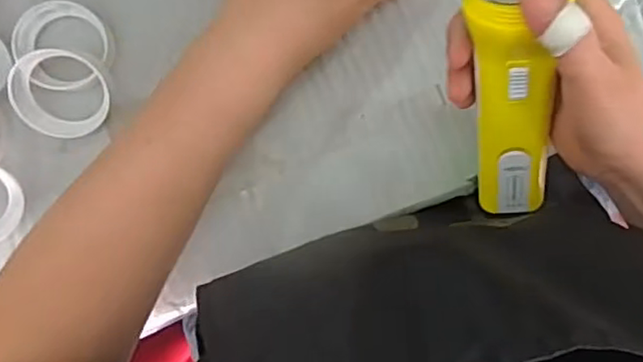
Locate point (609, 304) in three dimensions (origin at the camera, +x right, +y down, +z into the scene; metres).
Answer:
(0.108, 0.046, 0.211)

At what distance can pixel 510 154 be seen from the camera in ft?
1.101

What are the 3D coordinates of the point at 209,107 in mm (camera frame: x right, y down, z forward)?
(-56, -39, 331)

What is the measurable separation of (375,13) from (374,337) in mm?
235

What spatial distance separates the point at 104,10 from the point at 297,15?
14.2cm

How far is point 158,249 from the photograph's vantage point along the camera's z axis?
33.9 centimetres

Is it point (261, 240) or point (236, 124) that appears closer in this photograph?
point (236, 124)

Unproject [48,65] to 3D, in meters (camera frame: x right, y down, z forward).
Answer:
(-0.161, -0.071, 0.404)

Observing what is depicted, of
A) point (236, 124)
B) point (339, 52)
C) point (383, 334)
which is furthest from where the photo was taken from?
point (339, 52)

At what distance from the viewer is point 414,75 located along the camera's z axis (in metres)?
0.388

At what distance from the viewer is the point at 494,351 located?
19.7cm

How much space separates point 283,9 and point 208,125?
0.073 m

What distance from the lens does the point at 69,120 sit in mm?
403

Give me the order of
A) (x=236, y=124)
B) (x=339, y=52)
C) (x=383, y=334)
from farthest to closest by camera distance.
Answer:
(x=339, y=52), (x=236, y=124), (x=383, y=334)

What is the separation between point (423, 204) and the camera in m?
0.394

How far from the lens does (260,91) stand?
1.107 ft

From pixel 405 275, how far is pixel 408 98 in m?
0.170

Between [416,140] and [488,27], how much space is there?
12.5 centimetres

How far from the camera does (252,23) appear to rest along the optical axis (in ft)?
1.078

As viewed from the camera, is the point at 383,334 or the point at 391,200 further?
the point at 391,200

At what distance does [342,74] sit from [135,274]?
168mm

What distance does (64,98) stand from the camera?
403 millimetres

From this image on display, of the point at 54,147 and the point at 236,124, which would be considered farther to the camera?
the point at 54,147
